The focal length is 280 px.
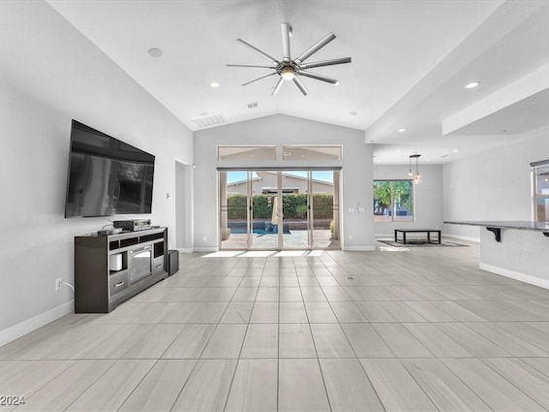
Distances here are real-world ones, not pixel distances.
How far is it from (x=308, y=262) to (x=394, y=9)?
4.60m

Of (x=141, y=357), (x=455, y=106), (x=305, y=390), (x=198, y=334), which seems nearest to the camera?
(x=305, y=390)

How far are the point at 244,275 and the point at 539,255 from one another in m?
4.51

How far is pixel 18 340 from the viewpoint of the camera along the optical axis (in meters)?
2.49

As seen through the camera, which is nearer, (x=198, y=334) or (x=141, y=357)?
(x=141, y=357)

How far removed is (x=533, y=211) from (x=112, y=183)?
9.78 meters

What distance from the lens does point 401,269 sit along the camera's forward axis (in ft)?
17.1

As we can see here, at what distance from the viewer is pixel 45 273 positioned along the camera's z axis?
2.88 m

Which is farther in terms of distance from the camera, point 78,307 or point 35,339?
point 78,307

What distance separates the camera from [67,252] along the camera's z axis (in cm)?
315

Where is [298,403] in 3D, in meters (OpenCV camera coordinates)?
(0.14, 1.15, 1.59)

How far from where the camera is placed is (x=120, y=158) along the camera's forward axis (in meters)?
3.81

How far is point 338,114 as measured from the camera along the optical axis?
269 inches

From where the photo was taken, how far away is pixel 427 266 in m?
5.44

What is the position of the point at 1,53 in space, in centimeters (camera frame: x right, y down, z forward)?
(-237, -132, 244)

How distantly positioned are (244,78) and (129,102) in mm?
2020

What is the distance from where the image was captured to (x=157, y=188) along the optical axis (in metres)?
5.50

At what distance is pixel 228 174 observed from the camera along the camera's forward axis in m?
7.81

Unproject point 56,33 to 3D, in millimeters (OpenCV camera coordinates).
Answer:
(-2364, -1875, 3040)

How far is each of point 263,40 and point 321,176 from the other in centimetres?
440

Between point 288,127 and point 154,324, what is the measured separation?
610cm

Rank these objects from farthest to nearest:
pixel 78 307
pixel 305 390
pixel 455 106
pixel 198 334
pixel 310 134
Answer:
pixel 310 134 > pixel 455 106 > pixel 78 307 > pixel 198 334 > pixel 305 390

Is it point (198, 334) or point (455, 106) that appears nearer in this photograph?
point (198, 334)
